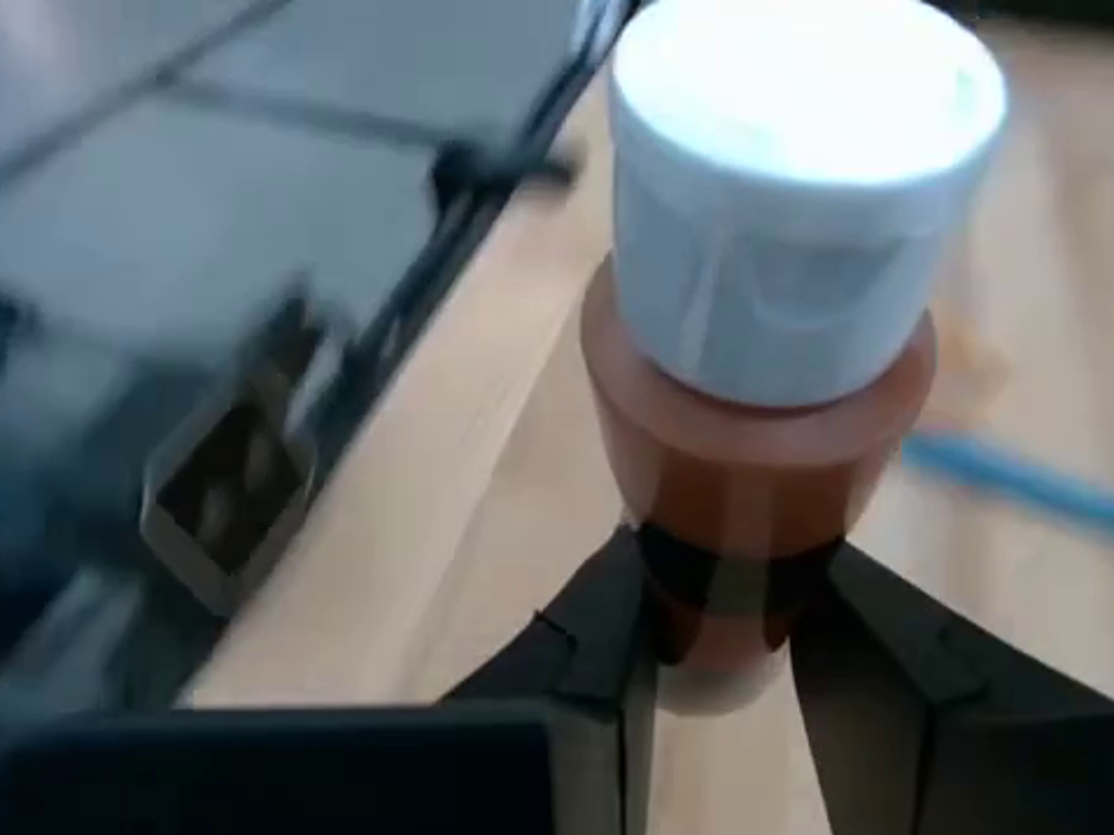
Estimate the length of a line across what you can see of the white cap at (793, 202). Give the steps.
Actual size ≈ 2.3 cm
Endpoints: (616, 202), (968, 202)
Apparent size = 968 - 616 = 352 px
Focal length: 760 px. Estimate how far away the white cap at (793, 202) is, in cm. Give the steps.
Depth = focal length × actual size / apparent size = 760 × 2.3 / 352 = 5.0 cm
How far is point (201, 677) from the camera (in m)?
0.180
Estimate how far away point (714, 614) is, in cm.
8.1
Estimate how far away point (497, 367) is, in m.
0.250
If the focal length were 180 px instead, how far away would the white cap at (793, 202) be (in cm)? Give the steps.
Depth = focal length × actual size / apparent size = 180 × 2.3 / 352 = 1.2 cm
